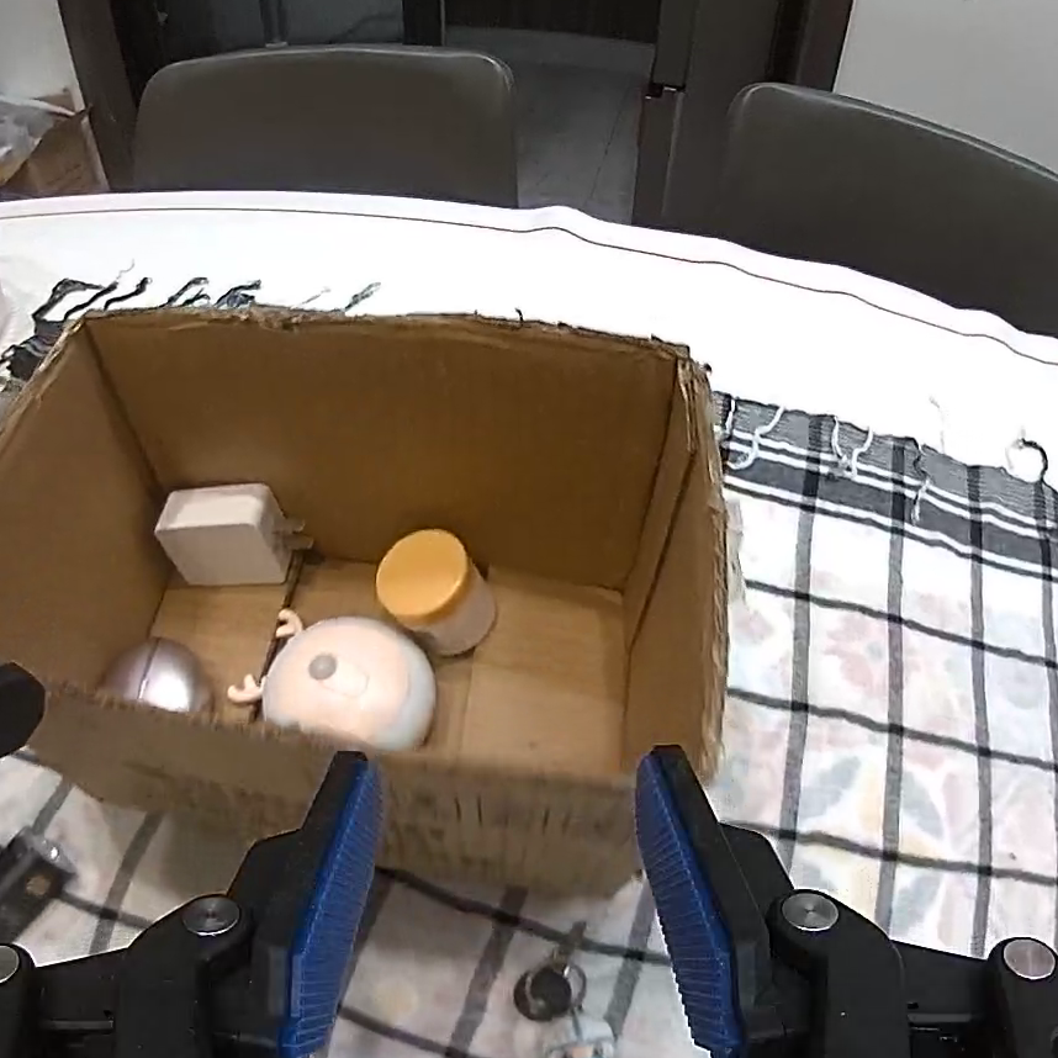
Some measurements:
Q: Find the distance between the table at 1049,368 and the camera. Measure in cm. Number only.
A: 47.4
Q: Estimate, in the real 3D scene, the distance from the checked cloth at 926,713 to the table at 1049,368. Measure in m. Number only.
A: 0.360
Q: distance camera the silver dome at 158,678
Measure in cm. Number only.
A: 28.5
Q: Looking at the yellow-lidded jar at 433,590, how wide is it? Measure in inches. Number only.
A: 2.1
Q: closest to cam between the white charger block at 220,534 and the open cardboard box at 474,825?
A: open cardboard box
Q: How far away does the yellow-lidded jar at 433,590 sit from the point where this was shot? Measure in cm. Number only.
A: 29.9
